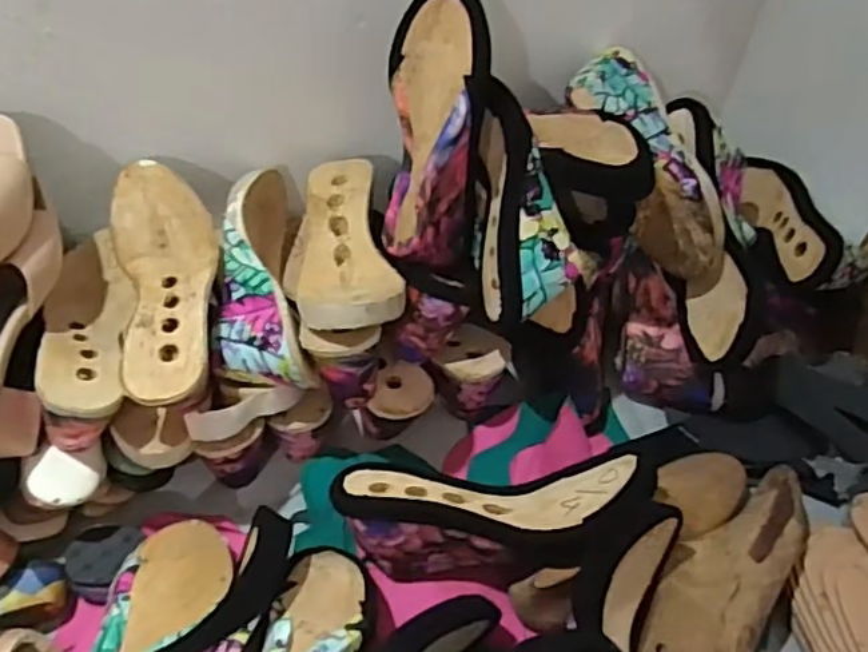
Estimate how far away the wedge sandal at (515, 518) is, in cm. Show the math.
Edge pixels: (330, 492), (699, 447)
Real span ≈ 29.4 cm
Apparent span = √((699 − 330)² + (492 − 447)²) = 372 px
Focal length ≈ 760 px
Distance = focal length × real span / apparent span = 760 × 29.4 / 372 = 60.1 cm
